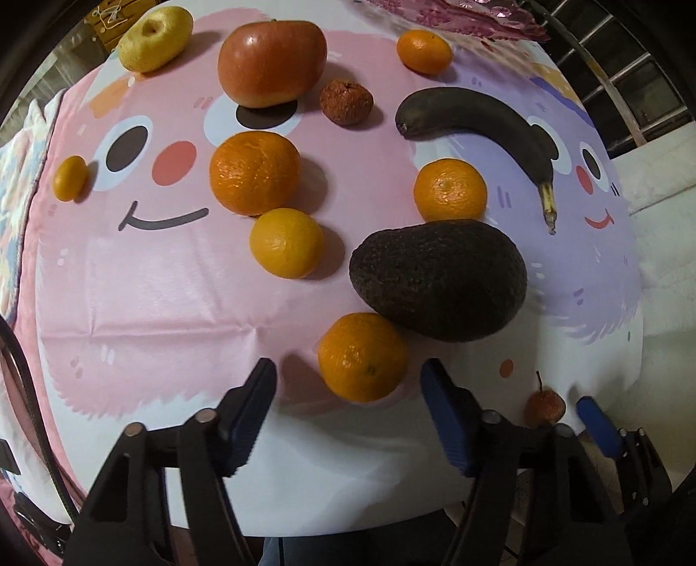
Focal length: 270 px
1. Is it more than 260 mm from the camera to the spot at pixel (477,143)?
nope
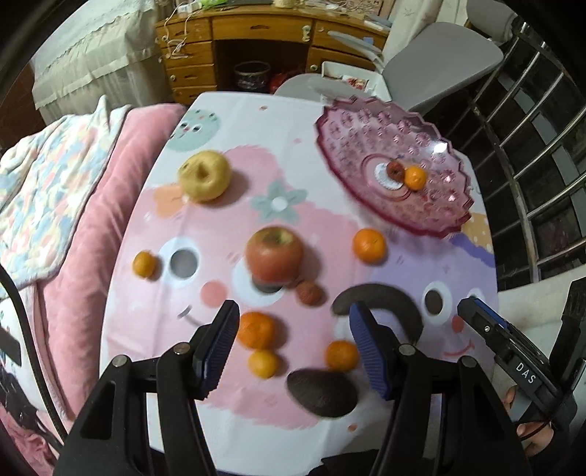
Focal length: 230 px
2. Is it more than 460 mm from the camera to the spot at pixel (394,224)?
nope
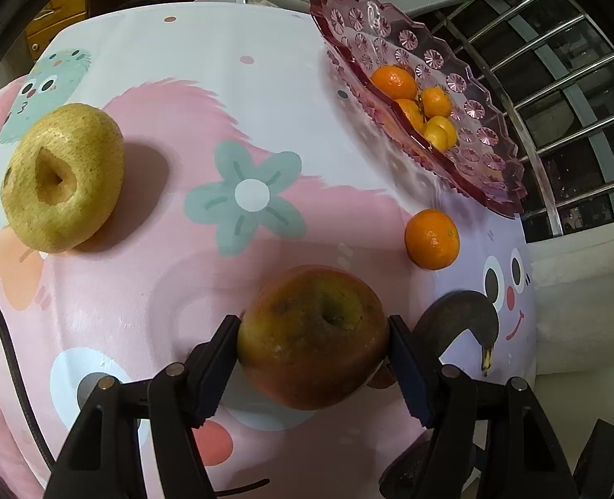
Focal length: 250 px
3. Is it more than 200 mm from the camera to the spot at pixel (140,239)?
nope
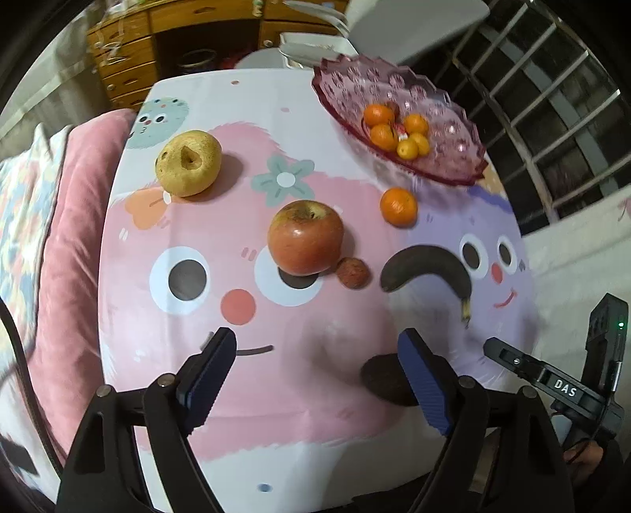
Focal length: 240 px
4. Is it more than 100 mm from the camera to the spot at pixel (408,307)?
yep
